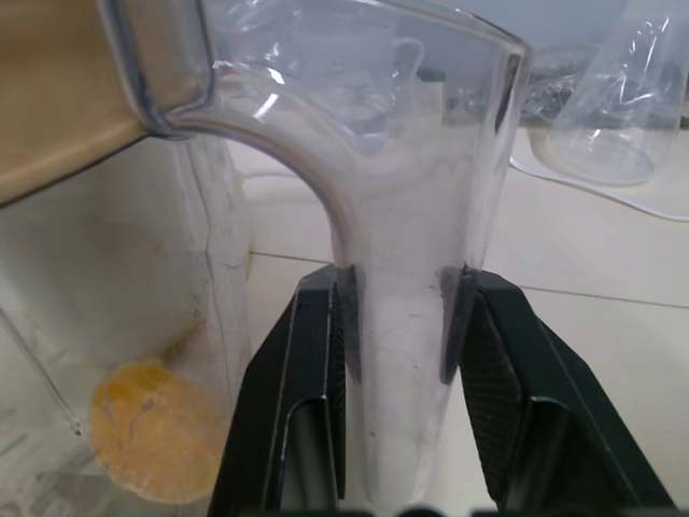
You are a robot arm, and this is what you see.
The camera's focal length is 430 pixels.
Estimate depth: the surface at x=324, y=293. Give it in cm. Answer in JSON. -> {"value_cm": 7.6}
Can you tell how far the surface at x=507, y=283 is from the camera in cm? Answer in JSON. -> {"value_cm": 7.9}
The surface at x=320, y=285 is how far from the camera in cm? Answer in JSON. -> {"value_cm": 7.8}
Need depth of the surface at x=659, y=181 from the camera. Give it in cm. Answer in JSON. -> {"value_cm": 35.3}
